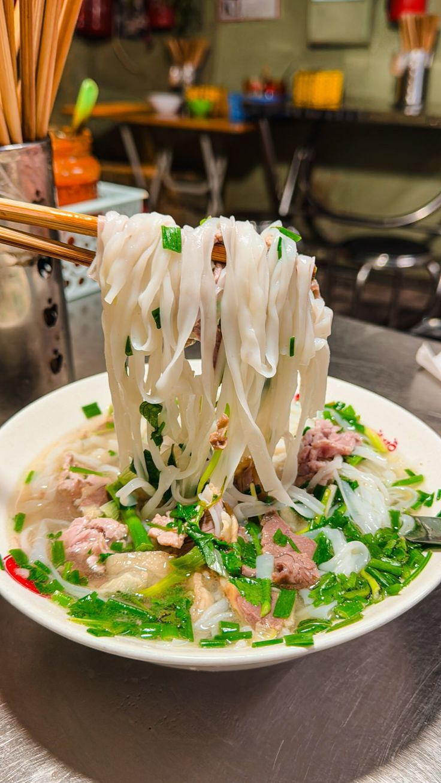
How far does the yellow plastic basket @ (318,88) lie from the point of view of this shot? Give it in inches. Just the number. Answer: 81.3
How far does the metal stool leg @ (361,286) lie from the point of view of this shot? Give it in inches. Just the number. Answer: 69.5
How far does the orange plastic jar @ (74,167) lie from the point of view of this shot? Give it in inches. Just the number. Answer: 42.5
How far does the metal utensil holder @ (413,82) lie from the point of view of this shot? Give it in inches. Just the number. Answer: 76.0
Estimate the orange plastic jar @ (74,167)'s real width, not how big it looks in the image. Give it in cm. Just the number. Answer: 5.7
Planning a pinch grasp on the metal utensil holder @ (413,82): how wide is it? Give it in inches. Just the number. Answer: 2.7
